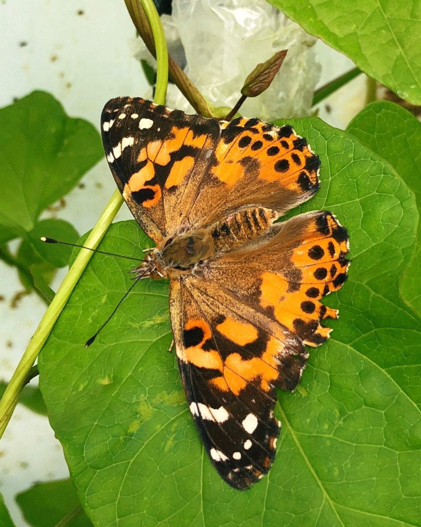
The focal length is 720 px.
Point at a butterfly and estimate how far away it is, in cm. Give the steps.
Pixel: (230, 263)
Edges: (196, 115), (266, 471)
Apparent size = √((266 - 196)² + (471 - 115)²) = 363 px
True size ≈ 5.0 cm
Distance from the camera = focal length · true size / apparent size = 720 · 5.0 / 363 = 9.9 cm
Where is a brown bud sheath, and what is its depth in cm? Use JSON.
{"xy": [263, 75], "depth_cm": 10.1}
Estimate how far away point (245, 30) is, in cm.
13.1
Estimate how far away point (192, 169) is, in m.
0.104
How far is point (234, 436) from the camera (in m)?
0.089
